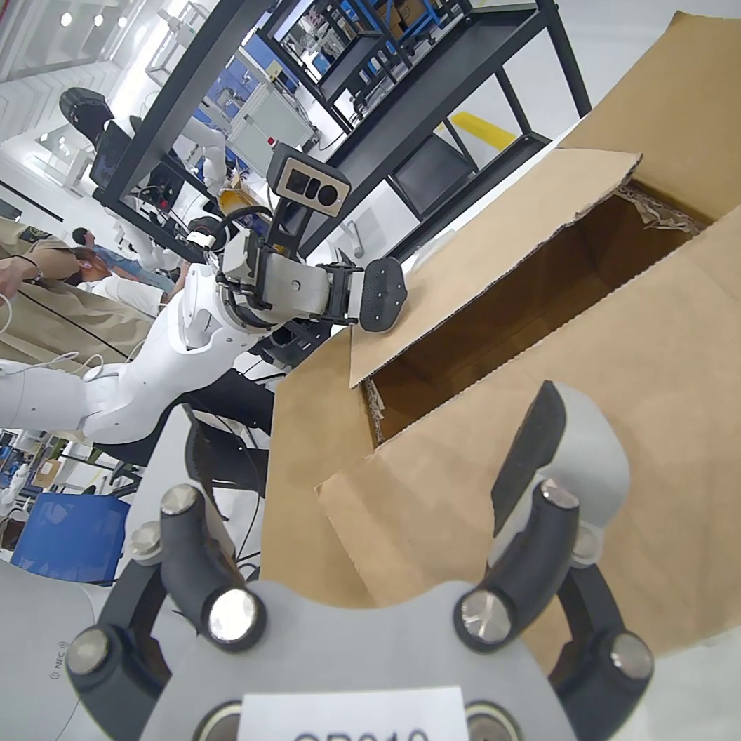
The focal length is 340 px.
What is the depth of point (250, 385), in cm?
97.7
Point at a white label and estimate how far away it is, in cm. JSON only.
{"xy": [403, 713], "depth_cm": 4.7}
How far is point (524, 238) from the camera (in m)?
0.214
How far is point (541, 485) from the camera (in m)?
0.074
